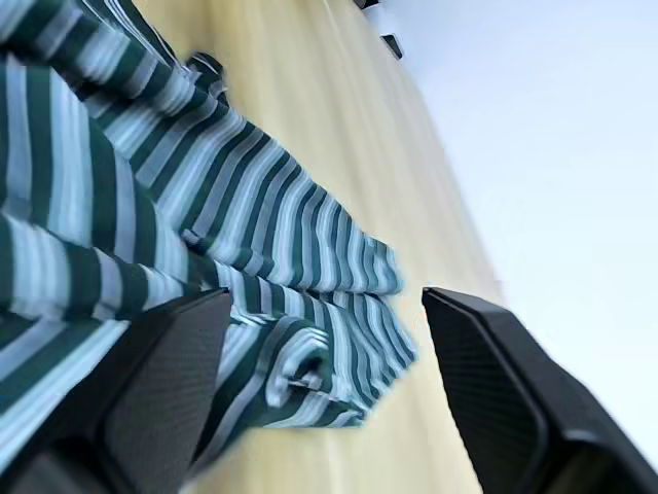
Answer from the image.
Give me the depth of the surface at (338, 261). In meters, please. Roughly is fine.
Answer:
I'd say 0.25 meters.
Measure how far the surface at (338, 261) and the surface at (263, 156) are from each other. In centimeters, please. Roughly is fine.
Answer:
My estimate is 10 centimeters.
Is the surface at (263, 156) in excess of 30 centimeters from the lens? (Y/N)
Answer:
N
